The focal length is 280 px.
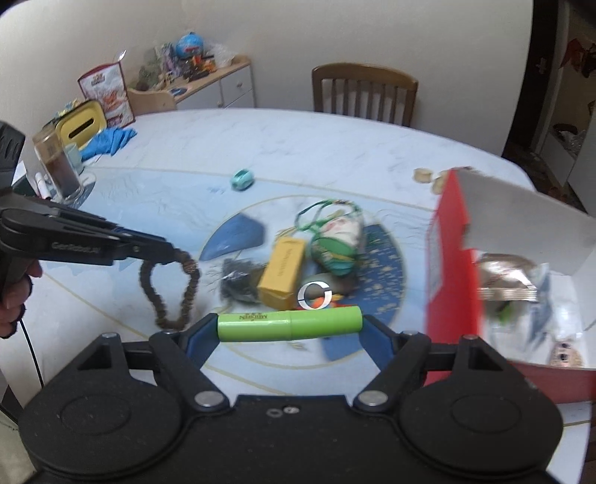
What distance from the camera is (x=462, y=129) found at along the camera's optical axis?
1.045 meters

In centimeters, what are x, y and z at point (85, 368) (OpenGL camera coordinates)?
(-6.4, -3.5, -6.2)

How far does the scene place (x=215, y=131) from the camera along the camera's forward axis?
0.583 m

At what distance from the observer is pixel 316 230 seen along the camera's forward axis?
0.355 m

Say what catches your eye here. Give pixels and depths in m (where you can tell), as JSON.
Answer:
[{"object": "foil packet", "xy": [506, 279], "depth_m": 0.219}, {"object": "green tube", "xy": [288, 327], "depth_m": 0.128}, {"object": "brown bead string", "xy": [175, 290]}]

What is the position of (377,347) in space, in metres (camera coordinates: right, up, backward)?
(0.037, -0.041, -0.113)

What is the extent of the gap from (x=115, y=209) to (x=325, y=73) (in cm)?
99.9

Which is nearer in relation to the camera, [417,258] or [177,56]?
[417,258]

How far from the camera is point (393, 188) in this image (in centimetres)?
40.8

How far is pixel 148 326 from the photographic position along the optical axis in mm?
273

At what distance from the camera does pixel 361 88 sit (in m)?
1.046

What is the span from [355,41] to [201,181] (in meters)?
1.014

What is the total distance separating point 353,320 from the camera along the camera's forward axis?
0.130 meters

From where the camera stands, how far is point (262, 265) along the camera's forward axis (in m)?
0.299

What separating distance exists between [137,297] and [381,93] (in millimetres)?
1201

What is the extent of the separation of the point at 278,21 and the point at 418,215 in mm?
1160

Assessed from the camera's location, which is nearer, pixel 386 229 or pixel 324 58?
pixel 386 229

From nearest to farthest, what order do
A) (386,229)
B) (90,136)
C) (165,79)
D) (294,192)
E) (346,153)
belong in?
(386,229) → (294,192) → (346,153) → (90,136) → (165,79)
